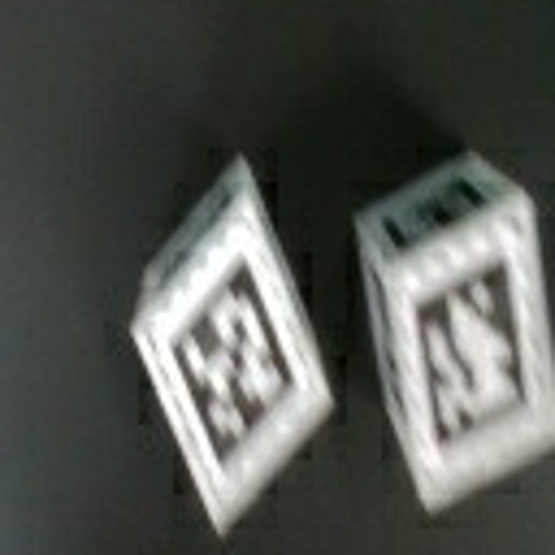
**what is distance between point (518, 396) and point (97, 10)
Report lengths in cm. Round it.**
11

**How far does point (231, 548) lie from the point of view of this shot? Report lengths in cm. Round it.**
18

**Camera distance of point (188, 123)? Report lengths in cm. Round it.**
17

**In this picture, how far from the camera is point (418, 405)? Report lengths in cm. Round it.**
15

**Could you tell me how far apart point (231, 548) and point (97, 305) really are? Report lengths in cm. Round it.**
5

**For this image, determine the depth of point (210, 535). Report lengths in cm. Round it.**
18

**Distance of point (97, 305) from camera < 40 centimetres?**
Yep.

